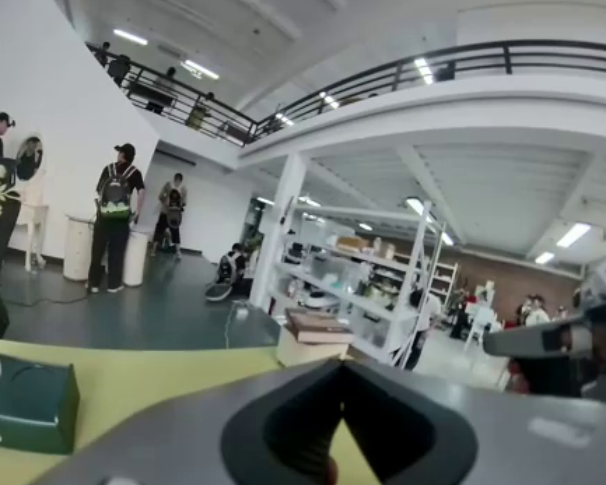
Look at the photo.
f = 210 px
Please tell me the depth of pixel x=160, y=119 as seen from the camera.
Options: 2.29 meters | 5.34 meters | 3.49 meters | 1.50 meters
Answer:
3.49 meters
the depth at pixel x=178, y=292?
Options: 2.72 meters | 5.69 meters
Answer:
2.72 meters
Need depth of pixel x=437, y=148 from the camera.
Options: 2.11 meters | 3.98 meters
Answer:
2.11 meters
At what distance from the camera does pixel x=158, y=365 appear?
Options: 0.45 meters | 0.78 meters
Answer:
0.45 meters
how far away is pixel x=386, y=359 from the camera in this shot
Options: 1.52 meters | 4.19 meters | 2.52 meters | 0.92 meters
Answer:
1.52 meters
how far between pixel x=437, y=148 and pixel x=178, y=292
Options: 1.92 meters | 3.83 meters
Answer:
3.83 meters
nearer the camera? pixel x=379, y=326 or pixel x=200, y=200
Options: pixel x=379, y=326 | pixel x=200, y=200
Answer:
pixel x=379, y=326
If I drew a straight line from pixel x=200, y=200 to pixel x=379, y=326, how long would it be?
Options: 5.26 meters | 2.51 meters | 1.20 meters | 11.04 meters
Answer:
5.26 meters
